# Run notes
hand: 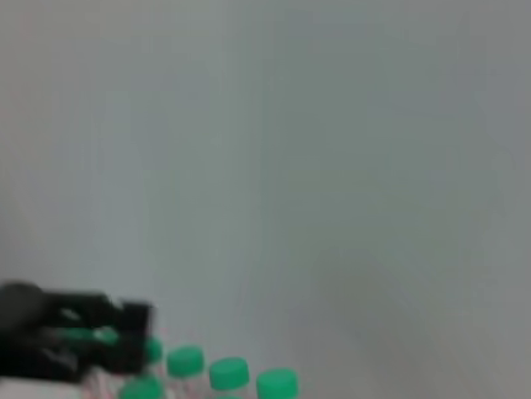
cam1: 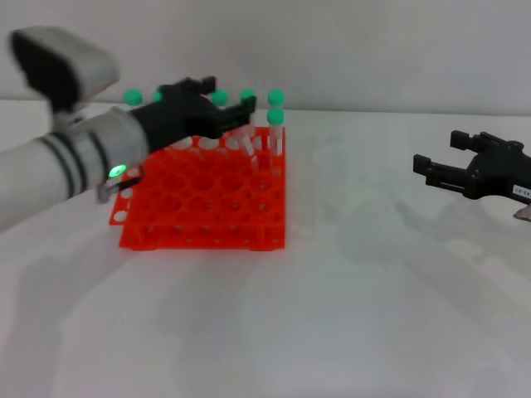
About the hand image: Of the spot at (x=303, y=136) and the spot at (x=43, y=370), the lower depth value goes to the spot at (x=43, y=370).
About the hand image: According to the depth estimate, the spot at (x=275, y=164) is 51.9 cm from the camera.
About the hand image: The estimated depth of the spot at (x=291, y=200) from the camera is 51.5 cm.
